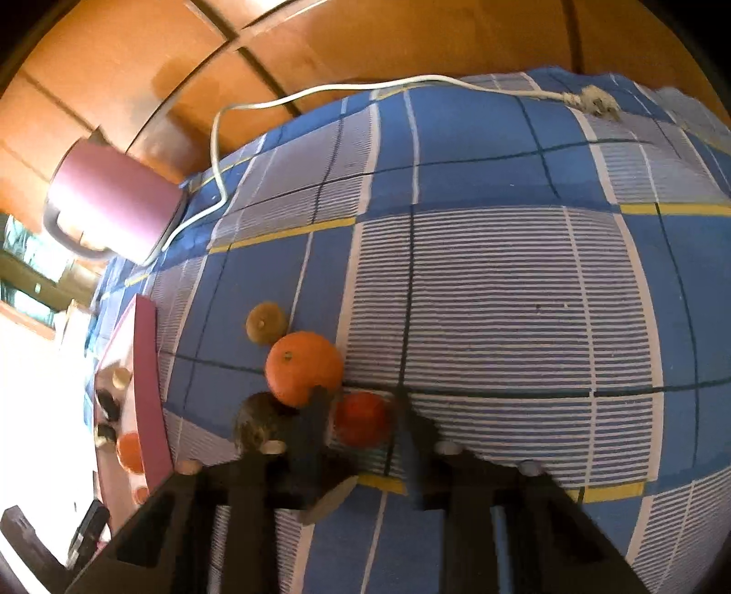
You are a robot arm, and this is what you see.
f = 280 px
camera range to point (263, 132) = 34.2 cm
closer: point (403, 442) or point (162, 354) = Point (403, 442)
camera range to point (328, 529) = 11.4 cm
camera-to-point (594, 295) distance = 10.3 cm
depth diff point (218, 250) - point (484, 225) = 10.4 cm
